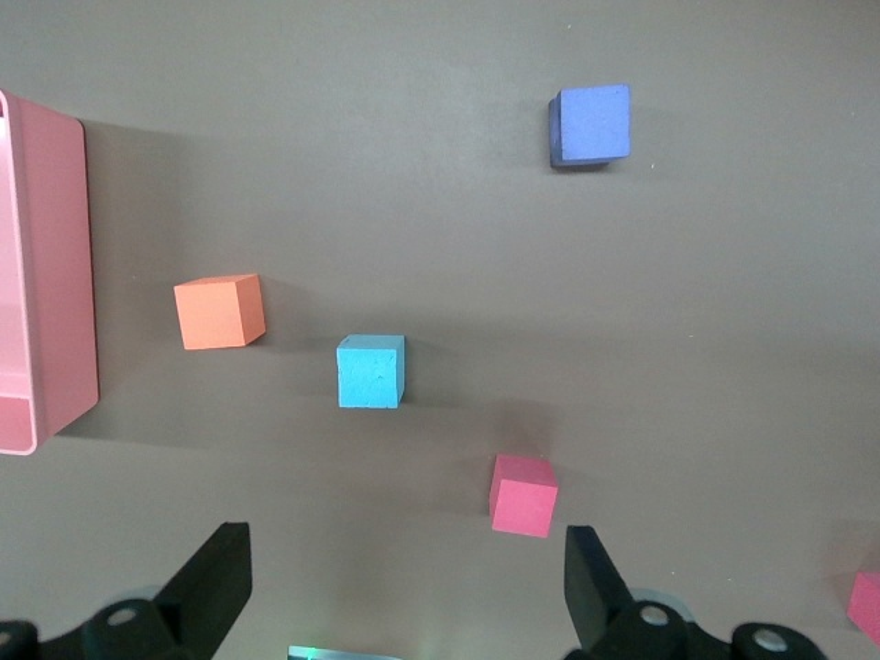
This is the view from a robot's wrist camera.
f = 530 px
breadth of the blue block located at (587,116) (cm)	6.8
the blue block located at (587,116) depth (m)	0.456
